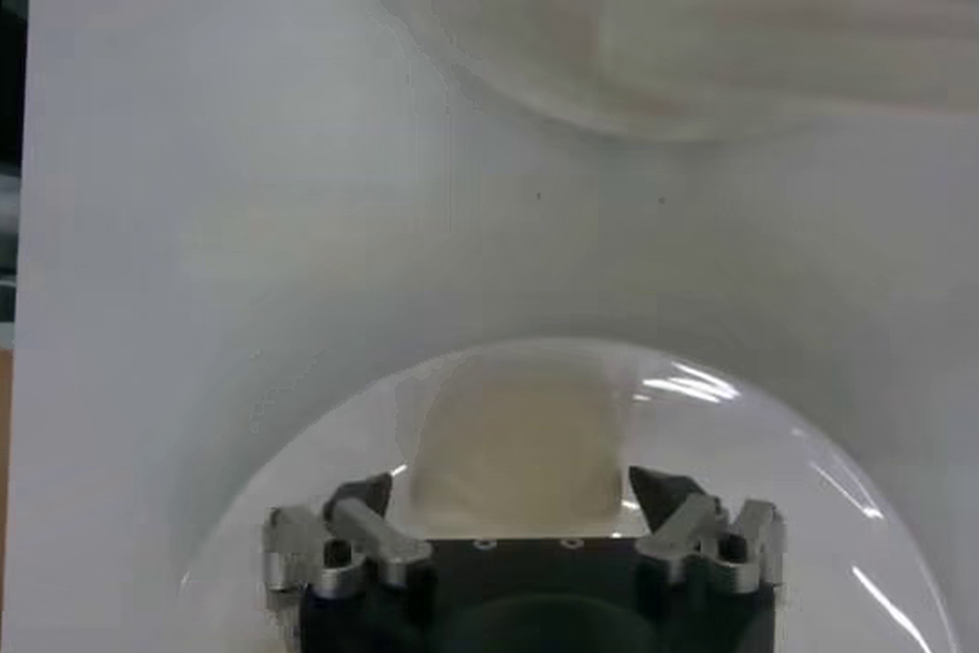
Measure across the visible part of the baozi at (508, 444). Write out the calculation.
Physical size ~ 7.9 cm
Opposite edges: (419, 444), (621, 444)
Size in the image = 621 - 419 = 202 px
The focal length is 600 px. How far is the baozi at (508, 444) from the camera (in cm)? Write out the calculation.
Distance = focal length * physical size / size in the image = 600 * 7.9 / 202 = 23.5 cm
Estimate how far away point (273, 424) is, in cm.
25.1
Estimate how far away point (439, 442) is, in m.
0.233
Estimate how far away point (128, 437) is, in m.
0.251
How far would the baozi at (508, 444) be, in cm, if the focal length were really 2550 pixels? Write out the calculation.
Distance = focal length * physical size / size in the image = 2550 * 7.9 / 202 = 99.7 cm
